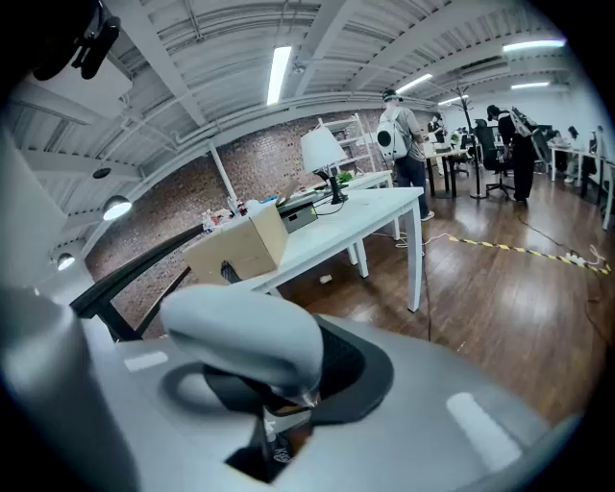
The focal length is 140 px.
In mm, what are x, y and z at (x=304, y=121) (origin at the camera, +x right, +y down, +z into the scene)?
(6, -2778, 2794)

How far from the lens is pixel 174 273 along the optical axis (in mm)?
2831

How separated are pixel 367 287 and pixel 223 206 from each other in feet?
10.045

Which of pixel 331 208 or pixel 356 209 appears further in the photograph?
pixel 331 208

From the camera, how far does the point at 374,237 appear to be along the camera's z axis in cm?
172.2

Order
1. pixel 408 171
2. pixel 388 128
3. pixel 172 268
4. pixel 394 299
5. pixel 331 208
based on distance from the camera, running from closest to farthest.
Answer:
pixel 331 208 < pixel 394 299 < pixel 388 128 < pixel 408 171 < pixel 172 268

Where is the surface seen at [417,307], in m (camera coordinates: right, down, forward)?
(0.726, 0.418, 0.743)

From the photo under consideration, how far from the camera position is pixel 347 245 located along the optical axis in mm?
451

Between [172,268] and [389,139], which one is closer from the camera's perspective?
[389,139]

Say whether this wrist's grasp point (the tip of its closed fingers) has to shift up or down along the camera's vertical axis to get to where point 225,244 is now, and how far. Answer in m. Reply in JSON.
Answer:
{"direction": "up", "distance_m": 0.046}

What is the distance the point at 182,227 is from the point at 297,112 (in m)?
3.662

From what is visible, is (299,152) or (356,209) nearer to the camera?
(356,209)

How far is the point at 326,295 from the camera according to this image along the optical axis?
4.006 feet

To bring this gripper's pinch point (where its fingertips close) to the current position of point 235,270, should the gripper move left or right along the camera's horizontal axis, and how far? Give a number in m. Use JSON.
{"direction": "left", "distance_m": 0.165}

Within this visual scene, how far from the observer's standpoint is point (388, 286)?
3.342 ft

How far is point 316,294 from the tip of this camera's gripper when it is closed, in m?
1.251

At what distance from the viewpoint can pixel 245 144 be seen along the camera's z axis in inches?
103.29

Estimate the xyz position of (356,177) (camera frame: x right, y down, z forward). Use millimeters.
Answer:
(579, -704, 1457)

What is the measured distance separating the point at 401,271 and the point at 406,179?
1158 mm

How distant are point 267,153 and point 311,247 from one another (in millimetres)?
3201

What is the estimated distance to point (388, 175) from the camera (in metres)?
1.206

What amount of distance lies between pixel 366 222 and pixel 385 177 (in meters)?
1.124

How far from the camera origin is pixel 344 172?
149.0 cm

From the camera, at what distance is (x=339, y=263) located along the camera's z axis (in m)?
1.551

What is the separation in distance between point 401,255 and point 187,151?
12.865ft

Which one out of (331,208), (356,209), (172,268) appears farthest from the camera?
(172,268)

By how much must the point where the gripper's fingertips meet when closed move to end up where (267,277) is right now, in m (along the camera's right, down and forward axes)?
(-0.085, 0.037, 0.248)
